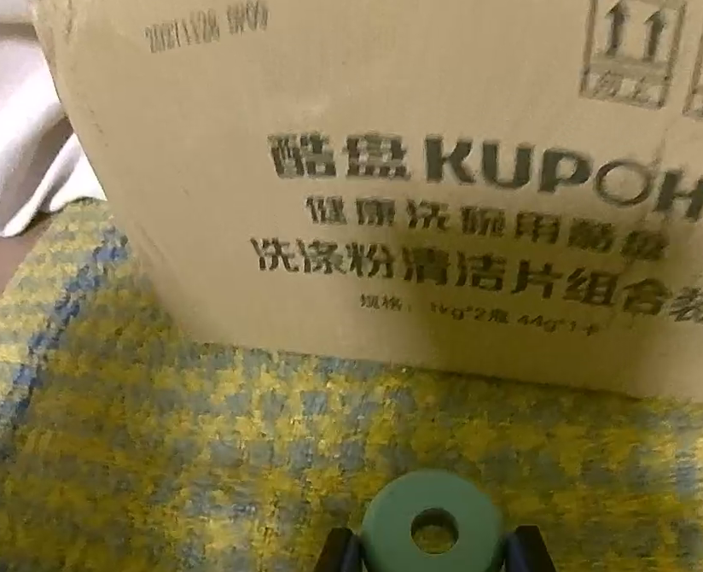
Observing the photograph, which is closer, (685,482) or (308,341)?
(685,482)

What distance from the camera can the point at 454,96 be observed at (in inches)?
4.08

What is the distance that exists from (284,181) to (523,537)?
10.3 centimetres

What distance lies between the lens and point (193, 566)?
0.476 feet

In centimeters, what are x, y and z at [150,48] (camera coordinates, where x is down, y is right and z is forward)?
(-6.0, -4.9, 11.3)

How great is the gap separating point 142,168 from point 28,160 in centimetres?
24.5

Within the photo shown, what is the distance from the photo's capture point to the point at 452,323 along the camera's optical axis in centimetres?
15.7

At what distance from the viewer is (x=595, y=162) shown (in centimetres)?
10.3

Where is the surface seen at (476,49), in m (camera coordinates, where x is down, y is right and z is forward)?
(-0.047, 0.022, 0.095)

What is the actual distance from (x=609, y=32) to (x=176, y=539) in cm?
18.1

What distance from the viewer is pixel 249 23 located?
10.3 centimetres

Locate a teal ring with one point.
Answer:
[431,543]

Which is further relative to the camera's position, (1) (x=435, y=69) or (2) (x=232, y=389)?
(2) (x=232, y=389)

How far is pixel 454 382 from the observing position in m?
0.17

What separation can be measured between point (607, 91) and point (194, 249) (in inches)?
4.91

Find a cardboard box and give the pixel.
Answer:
[510, 180]

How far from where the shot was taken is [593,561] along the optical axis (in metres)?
0.12

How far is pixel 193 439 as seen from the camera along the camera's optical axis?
7.08 inches

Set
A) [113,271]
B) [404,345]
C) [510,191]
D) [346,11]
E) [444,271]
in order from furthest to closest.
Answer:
1. [113,271]
2. [404,345]
3. [444,271]
4. [510,191]
5. [346,11]
